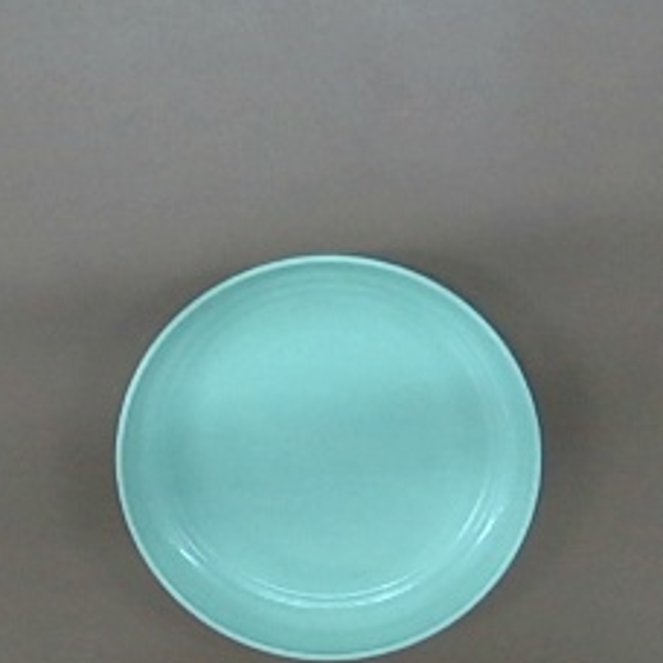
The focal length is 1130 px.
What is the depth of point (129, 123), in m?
0.524
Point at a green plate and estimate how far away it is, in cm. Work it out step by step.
Pixel: (330, 426)
Edges: (117, 457), (539, 457)
Apparent span = 539 − 117 = 422 px
True span ≈ 19.6 cm
Distance = focal length × true span ÷ apparent span = 1130 × 19.6 ÷ 422 = 52.5 cm
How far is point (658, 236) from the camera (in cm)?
52.8
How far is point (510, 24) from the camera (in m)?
0.513
